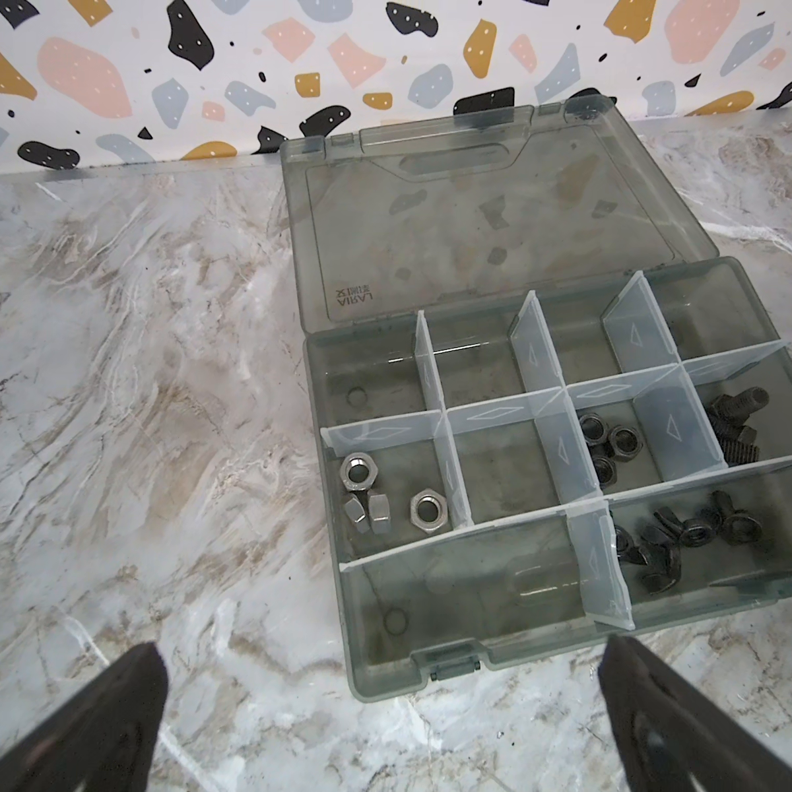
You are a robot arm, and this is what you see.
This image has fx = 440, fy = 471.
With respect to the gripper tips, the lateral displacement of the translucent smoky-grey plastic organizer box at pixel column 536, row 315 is 0.098 m right.
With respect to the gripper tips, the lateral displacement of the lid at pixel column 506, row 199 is 0.108 m right.
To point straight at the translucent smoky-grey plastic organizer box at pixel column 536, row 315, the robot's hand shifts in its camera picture up.
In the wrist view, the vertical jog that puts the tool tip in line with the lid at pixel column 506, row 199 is 0.073 m up.
